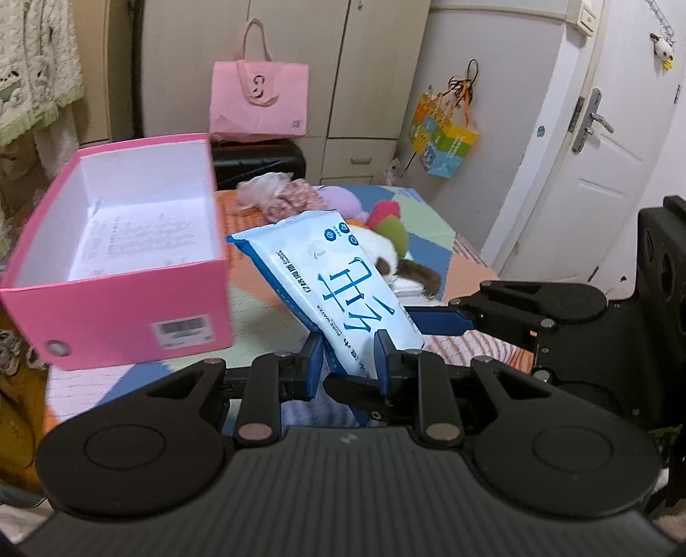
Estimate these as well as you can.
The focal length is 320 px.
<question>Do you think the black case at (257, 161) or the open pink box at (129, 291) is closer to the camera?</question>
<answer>open pink box</answer>
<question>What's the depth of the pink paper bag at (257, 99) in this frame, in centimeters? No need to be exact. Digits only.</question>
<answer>89</answer>
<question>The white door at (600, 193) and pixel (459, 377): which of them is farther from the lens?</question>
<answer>white door at (600, 193)</answer>
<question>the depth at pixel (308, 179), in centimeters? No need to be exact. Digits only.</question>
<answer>131</answer>
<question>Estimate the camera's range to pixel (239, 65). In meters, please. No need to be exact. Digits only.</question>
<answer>0.84</answer>
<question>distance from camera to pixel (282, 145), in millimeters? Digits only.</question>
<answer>1011</answer>
